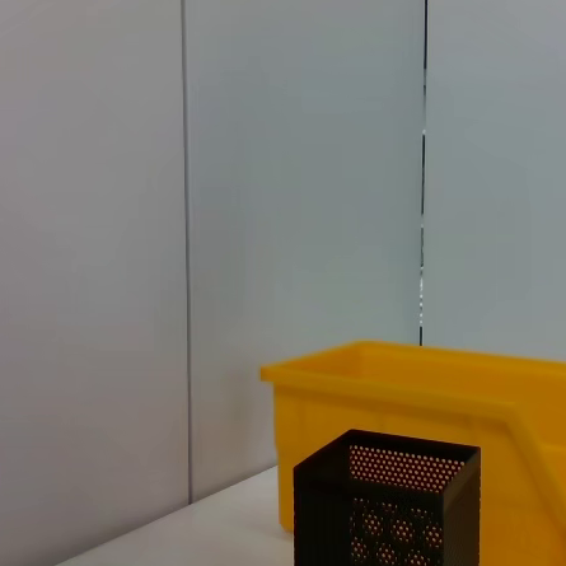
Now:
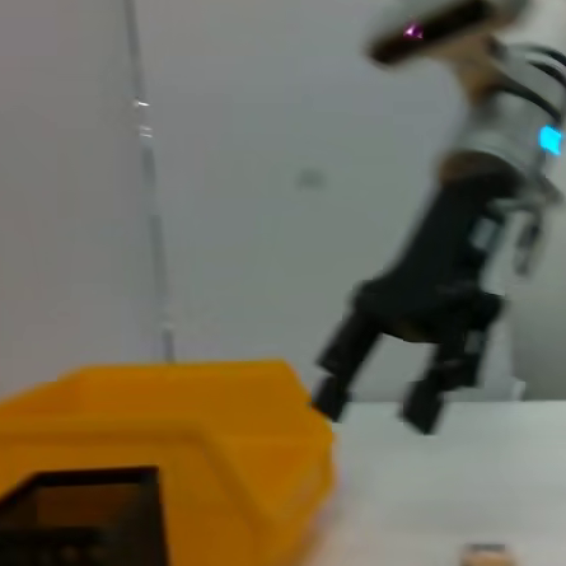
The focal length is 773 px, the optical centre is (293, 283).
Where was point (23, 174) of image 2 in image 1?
[325, 147]
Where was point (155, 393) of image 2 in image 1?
[437, 378]
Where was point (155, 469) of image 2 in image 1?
[477, 450]
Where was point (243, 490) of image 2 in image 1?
[554, 492]
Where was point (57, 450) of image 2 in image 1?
[352, 414]
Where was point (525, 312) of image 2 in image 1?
out of view
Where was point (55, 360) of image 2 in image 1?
[326, 331]
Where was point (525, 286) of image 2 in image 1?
out of view
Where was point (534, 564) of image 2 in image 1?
out of view
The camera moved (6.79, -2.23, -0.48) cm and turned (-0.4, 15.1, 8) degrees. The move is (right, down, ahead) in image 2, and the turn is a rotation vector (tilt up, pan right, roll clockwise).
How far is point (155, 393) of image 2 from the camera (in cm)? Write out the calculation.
In image 1: (437, 378)
Lens distortion: small
Without the rotation = (437, 378) rotated by (0.4, -15.1, -8) degrees = (243, 365)
Shift in x = 243 - 155 = 88 px
Pixels from centre = 243 - 293 = -50 px
Depth = (focal length · move right - pixels from centre · move ahead) / shift = (773 · 6.79 - (-50) · (-0.48)) / 88 = (5248.67 - 24) / 88 = 5224.67 / 88 = 59.4 cm
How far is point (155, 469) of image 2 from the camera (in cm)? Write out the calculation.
In image 1: (477, 450)
Lens distortion: small
Without the rotation = (477, 450) rotated by (0.4, -15.1, -8) degrees = (291, 427)
Shift in x = 291 - 155 = 136 px
Pixels from centre = 291 - 293 = -2 px
Depth = (focal length · move right - pixels from centre · move ahead) / shift = (773 · 6.79 - (-2) · (-0.48)) / 136 = (5248.67 - 0.96) / 136 = 5247.71 / 136 = 38.6 cm
